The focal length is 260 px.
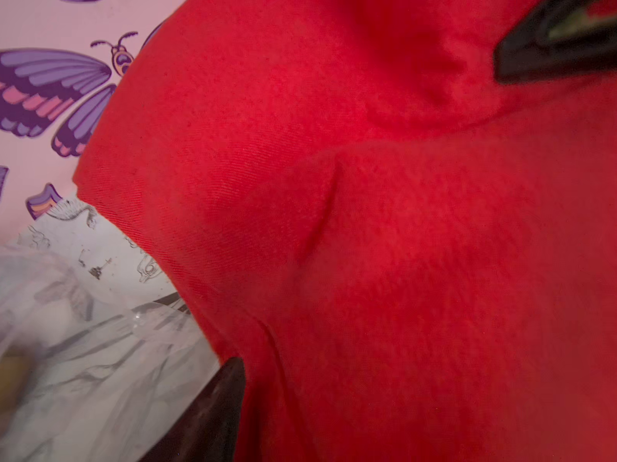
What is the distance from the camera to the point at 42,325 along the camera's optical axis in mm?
291

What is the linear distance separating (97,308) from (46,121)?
0.254 m

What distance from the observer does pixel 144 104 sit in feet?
0.458

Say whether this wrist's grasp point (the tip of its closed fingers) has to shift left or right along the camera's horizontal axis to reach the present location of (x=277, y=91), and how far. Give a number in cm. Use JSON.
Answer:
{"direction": "left", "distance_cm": 1.9}

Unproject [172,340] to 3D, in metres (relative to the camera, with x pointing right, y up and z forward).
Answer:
(-0.129, -0.098, 0.255)

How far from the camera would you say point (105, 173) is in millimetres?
141

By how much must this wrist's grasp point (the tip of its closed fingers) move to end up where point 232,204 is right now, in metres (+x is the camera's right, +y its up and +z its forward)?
(-0.040, 0.061, 0.029)

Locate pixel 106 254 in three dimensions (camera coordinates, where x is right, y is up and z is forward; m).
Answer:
(-0.239, -0.026, 0.317)

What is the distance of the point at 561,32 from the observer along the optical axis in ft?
0.265

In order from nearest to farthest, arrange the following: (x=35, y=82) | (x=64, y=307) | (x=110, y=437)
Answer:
(x=110, y=437) → (x=64, y=307) → (x=35, y=82)

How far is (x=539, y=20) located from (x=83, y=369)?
0.393m

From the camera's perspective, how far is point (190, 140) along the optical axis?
13.2 centimetres

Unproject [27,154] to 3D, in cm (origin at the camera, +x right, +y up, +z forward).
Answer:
(-37.1, 9.6, 35.5)

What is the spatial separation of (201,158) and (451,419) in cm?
13.5

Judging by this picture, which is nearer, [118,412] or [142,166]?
[142,166]

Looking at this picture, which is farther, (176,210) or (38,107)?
(38,107)

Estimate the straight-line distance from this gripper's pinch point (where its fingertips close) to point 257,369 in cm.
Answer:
3.0

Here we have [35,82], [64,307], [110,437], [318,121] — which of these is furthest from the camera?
[35,82]

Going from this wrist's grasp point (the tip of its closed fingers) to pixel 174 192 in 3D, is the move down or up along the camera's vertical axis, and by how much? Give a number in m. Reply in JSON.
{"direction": "up", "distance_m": 0.067}

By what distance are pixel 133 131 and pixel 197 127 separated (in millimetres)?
37

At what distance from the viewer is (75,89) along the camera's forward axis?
1.167ft

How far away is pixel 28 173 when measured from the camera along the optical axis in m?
0.365

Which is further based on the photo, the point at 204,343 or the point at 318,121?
the point at 204,343

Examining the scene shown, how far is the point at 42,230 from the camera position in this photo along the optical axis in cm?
36.0

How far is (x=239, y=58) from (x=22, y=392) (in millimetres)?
354

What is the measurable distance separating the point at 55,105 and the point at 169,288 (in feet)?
0.952

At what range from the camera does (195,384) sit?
9.17 inches
